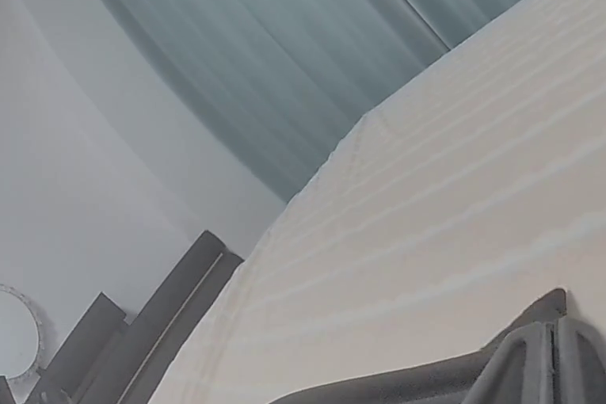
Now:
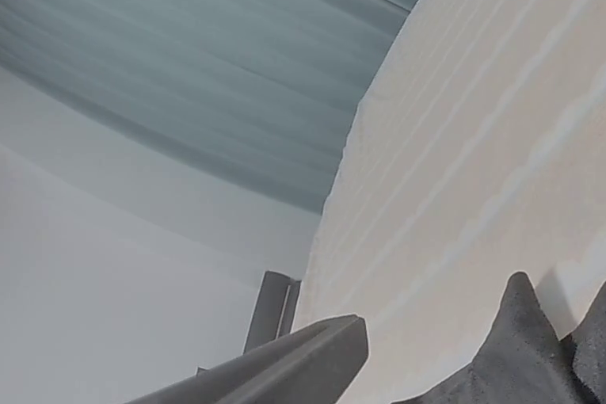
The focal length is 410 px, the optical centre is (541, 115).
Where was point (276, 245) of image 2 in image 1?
[228, 210]
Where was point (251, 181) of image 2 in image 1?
[230, 140]
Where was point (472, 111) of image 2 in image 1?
[498, 226]
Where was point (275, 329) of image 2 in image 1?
[191, 292]
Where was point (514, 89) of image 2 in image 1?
[561, 238]
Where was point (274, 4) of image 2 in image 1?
out of view
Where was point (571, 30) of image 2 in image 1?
out of view
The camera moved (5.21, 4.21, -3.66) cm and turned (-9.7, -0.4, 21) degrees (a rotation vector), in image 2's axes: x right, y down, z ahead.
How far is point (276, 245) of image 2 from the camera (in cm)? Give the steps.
Match in image 1: (228, 210)
Lens distortion: too large to triangulate
Depth ≈ 207.4 cm
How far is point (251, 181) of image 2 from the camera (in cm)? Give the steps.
Match in image 1: (230, 140)
Lens distortion: too large to triangulate
Depth ≈ 206.9 cm
